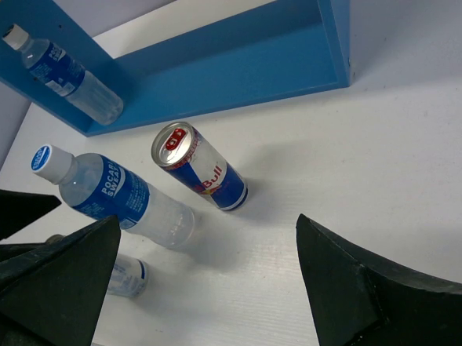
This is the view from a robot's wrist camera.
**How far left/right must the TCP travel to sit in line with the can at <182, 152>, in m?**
left: 0.030

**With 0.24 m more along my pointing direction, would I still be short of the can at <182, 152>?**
no

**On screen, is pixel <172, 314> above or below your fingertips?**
below

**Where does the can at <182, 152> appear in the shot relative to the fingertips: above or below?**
above

